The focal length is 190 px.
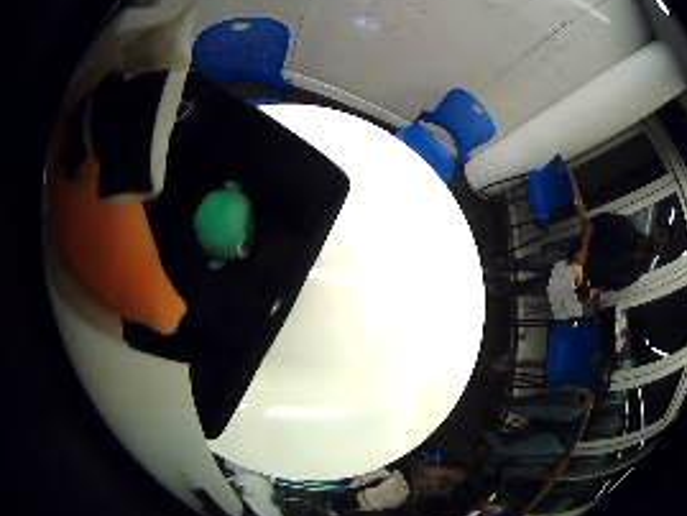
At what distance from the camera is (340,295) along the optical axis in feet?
1.480

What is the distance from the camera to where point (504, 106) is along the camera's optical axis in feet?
2.956

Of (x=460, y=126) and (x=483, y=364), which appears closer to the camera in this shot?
(x=460, y=126)

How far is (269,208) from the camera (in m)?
0.364

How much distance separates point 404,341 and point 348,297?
19.5 centimetres

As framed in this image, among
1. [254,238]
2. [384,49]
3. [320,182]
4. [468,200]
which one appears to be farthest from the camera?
[468,200]

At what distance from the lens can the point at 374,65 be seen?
1.045 m

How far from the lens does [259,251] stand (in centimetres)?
38.6

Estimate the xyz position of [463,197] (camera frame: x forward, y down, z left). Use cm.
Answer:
(176.5, -63.7, -132.4)

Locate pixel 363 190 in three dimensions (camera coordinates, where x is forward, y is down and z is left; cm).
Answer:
(50.9, -18.8, -5.3)

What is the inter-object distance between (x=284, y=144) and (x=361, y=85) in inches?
70.69

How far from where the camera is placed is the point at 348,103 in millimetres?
1490

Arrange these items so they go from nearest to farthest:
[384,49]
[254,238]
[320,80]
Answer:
1. [254,238]
2. [384,49]
3. [320,80]

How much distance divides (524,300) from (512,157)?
1.746 meters

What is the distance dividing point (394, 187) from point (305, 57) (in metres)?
1.713

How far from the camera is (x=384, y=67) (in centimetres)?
104.2

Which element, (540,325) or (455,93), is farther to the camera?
(540,325)

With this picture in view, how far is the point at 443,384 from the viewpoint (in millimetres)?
480

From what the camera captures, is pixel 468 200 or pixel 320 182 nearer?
pixel 320 182

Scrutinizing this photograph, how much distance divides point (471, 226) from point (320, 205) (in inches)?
80.49

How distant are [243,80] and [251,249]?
907mm

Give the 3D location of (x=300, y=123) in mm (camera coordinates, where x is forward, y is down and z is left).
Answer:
(475, -379, 147)

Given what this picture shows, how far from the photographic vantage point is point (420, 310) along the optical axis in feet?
1.647
